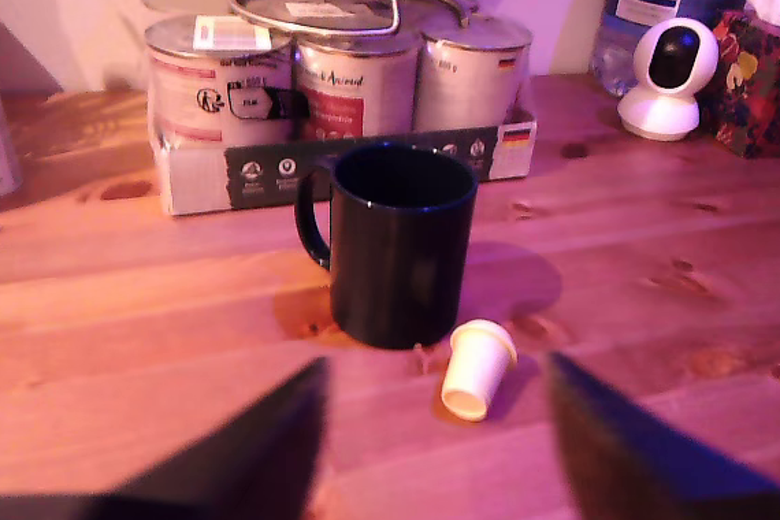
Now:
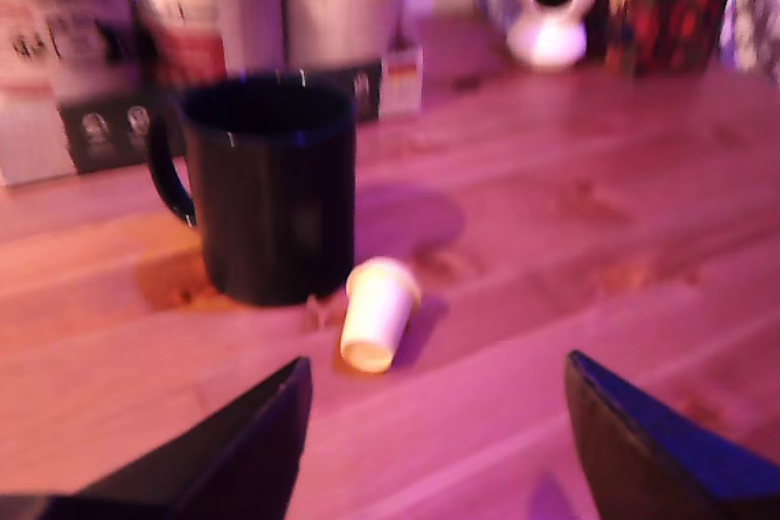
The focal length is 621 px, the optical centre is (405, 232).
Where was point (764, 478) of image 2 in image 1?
on the gripper
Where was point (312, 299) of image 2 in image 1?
[418, 346]
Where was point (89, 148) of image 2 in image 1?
[245, 190]
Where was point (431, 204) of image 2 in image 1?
[532, 268]
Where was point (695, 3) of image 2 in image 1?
out of view
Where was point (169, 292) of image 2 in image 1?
[300, 323]
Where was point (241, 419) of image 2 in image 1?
on the gripper
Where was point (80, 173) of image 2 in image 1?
[233, 209]
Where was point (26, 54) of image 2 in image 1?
[207, 109]
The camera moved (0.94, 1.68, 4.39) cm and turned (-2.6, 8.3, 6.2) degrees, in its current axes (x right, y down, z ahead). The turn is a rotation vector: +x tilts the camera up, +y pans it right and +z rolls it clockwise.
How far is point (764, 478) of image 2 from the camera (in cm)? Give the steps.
Match in image 1: it moves with the camera, so can't triangulate
Estimated depth ~ 8.0 cm
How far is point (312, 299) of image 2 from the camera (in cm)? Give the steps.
Match in image 1: (418, 346)
Lens distortion: small
Corrected for the turn = (418, 346) rotated by (2.6, -8.3, -6.2) degrees = (339, 321)
Shift in x = 339 - 312 = 27 px
Pixels from centre = 339 - 405 = -66 px
Depth = (focal length * move right - pixels from centre * move ahead) / shift = (621 * 0.94 - (-66) * 4.39) / 27 = (583.74 - (-289.74)) / 27 = 873.48 / 27 = 32.4 cm
